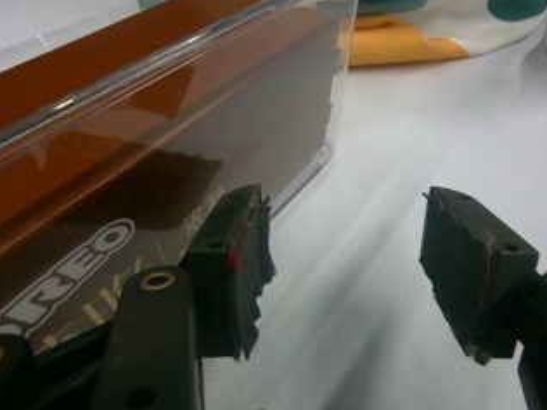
Depth comparison of the brown biscuit box seen at x=56, y=248 and the spot at x=7, y=64: the farther is the spot at x=7, y=64.
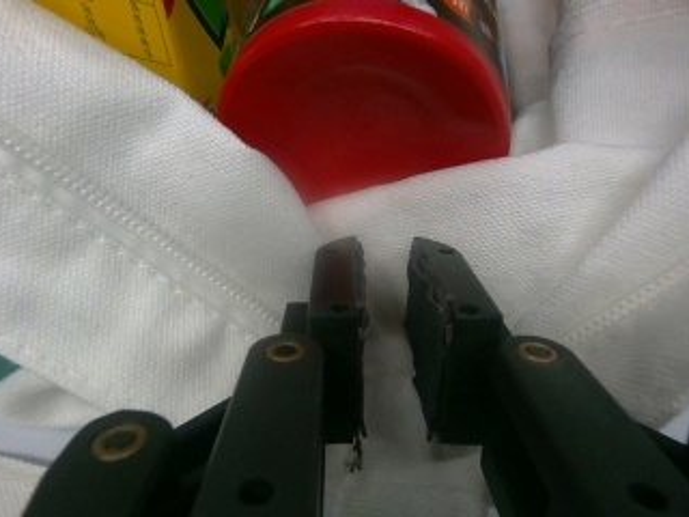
Depth comparison of the red-lidded jar seen at x=364, y=98 and the spot at x=324, y=339: the farther is the red-lidded jar seen at x=364, y=98.
